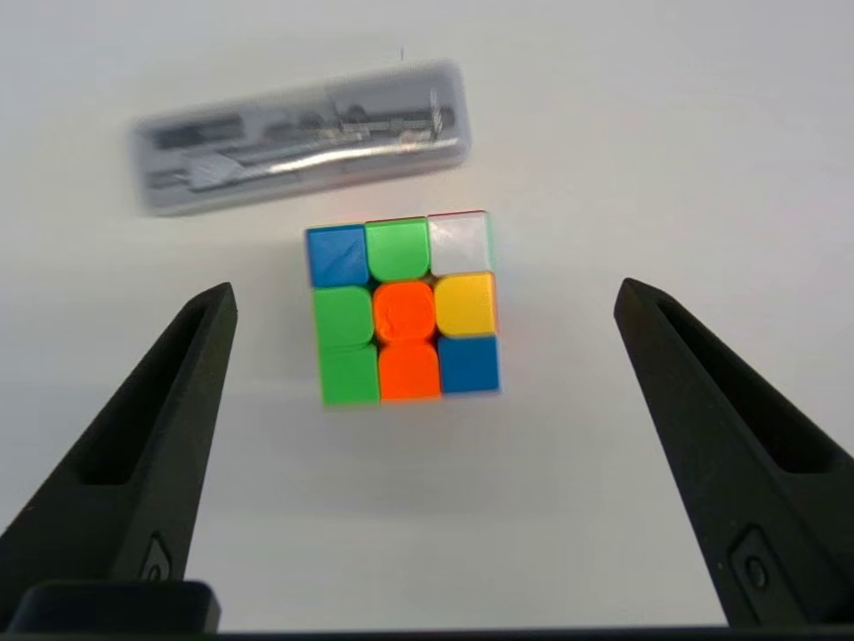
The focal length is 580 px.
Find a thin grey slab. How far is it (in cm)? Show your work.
Pixel: (302, 140)
Opposite edges: (291, 90), (309, 193)
Span in pixels = sqrt((309 - 291)^2 + (193 - 90)^2) = 105 px
Physical span: about 3.8 cm
Distance from the camera = focal length * physical span / span in pixels = 580 * 3.8 / 105 = 21.0 cm
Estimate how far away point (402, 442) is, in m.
0.239
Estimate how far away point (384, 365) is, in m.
0.163
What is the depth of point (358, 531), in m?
0.243
